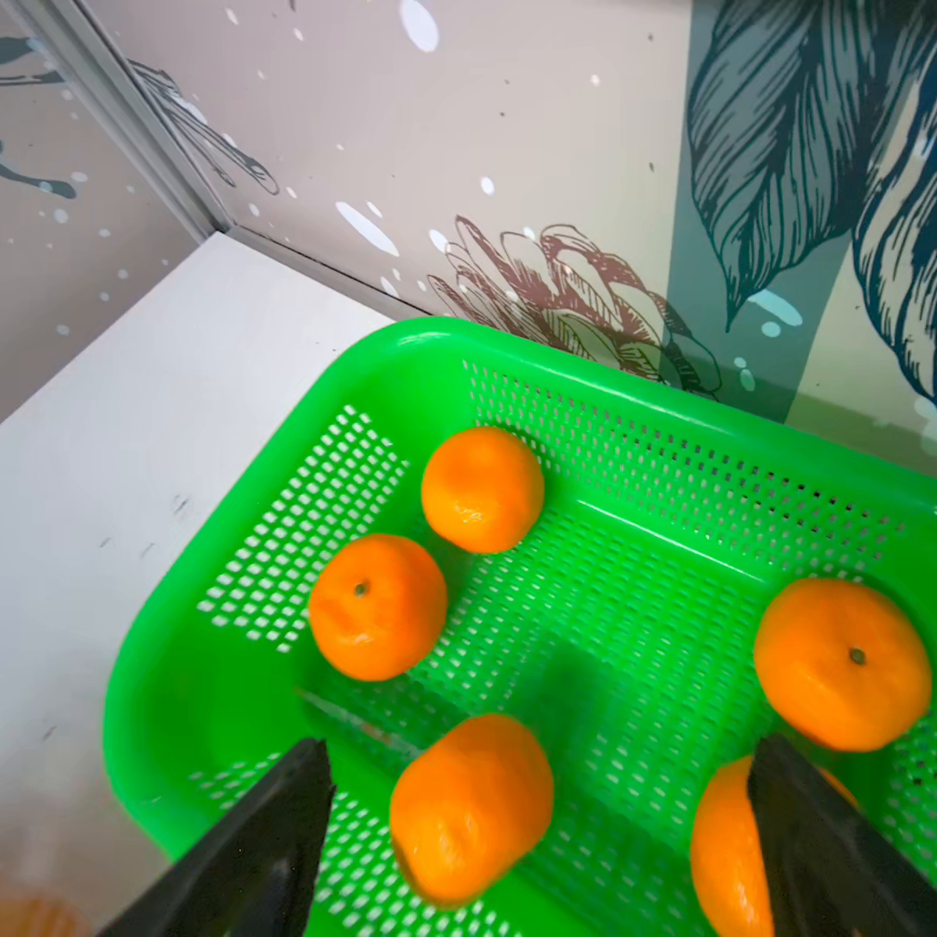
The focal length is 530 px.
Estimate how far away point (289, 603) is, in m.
0.314
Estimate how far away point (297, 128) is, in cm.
40.5
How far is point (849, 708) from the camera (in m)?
0.231
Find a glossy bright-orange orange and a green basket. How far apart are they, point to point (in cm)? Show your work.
Glossy bright-orange orange: pixel (381, 587), depth: about 28.1 cm
Green basket: pixel (703, 505), depth: about 29.8 cm
Gap in the image plane: about 18.2 cm
Depth gap = 29.8 - 28.1 = 1.7 cm
Total distance = sqrt(gap in the image plane^2 + depth gap^2) = sqrt(18.2^2 + 1.7^2) = 18.3 cm
